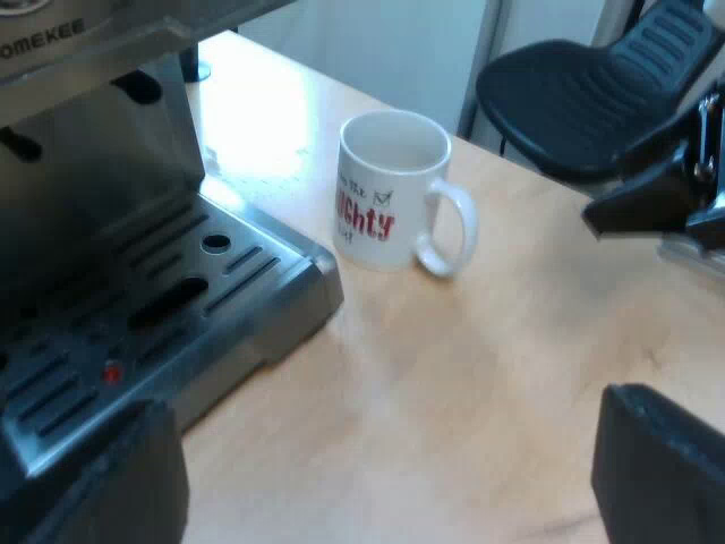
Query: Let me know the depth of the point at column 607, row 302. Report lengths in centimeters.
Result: Roughly 52.6 centimetres.
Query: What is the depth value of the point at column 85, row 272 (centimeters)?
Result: About 41.3 centimetres.
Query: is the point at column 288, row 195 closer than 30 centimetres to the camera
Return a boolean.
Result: false
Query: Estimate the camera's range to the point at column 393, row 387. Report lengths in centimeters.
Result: About 44.9 centimetres.
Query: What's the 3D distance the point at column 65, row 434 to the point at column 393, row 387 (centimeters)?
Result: About 19.8 centimetres, straight-line.
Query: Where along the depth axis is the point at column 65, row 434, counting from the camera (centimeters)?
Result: The point at column 65, row 434 sits about 33.9 centimetres away.
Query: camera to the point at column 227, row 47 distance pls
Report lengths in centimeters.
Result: Roughly 75.1 centimetres from the viewpoint.
